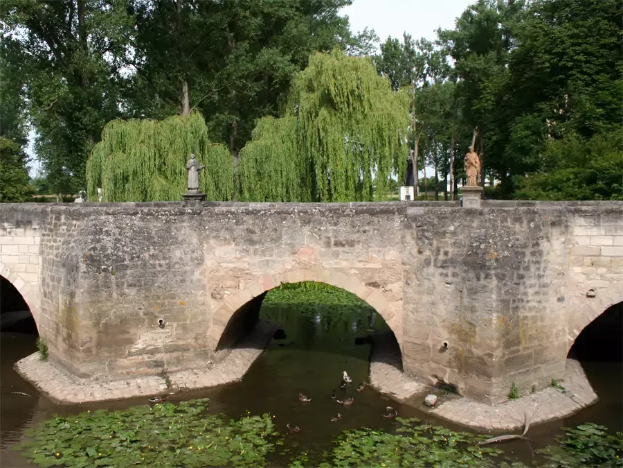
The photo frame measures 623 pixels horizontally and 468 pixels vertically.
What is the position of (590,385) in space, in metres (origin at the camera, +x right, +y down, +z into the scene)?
(5.46, 2.95, 10.66)

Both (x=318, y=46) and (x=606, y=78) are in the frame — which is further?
(x=318, y=46)

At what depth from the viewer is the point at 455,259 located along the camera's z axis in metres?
9.83

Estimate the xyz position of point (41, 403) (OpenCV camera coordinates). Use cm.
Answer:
(-504, 315, 1017)

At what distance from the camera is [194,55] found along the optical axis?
25.9 meters

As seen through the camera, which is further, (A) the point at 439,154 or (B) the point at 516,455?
(A) the point at 439,154

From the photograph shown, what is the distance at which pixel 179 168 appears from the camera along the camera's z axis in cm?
1812

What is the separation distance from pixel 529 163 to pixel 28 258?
60.9ft

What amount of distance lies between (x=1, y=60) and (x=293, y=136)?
41.5 ft

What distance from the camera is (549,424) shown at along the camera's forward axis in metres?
9.02

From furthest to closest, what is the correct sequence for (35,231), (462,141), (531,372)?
(462,141) > (35,231) > (531,372)

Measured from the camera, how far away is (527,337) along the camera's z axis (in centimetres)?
966

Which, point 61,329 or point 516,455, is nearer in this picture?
point 516,455

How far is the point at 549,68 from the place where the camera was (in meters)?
22.4

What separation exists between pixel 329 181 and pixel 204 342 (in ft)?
26.8

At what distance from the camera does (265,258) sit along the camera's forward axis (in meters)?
11.0

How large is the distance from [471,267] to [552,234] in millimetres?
1692

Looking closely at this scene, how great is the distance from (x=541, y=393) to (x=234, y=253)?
635cm

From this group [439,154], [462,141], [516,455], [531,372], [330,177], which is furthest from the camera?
[439,154]

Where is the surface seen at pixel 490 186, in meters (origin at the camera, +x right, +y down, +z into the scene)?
(12.95, -3.41, 39.41)

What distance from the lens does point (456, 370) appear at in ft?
32.2

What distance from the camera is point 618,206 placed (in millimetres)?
9750

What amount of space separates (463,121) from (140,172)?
24.0 metres
